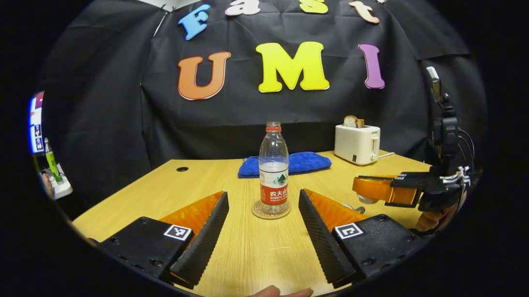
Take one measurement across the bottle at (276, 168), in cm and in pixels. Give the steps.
Physical span ≈ 5.4 cm
Opposite edges: (259, 168), (288, 168)
Apparent span = 288 − 259 = 29 px
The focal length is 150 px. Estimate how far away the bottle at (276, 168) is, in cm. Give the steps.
Distance from the camera = focal length × physical span / apparent span = 150 × 5.4 / 29 = 27.9 cm
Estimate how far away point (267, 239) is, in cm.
20.0
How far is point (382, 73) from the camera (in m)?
0.61
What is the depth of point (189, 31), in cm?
67.0
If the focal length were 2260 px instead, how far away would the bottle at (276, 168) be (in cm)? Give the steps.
Distance from the camera = focal length × physical span / apparent span = 2260 × 5.4 / 29 = 420.8 cm
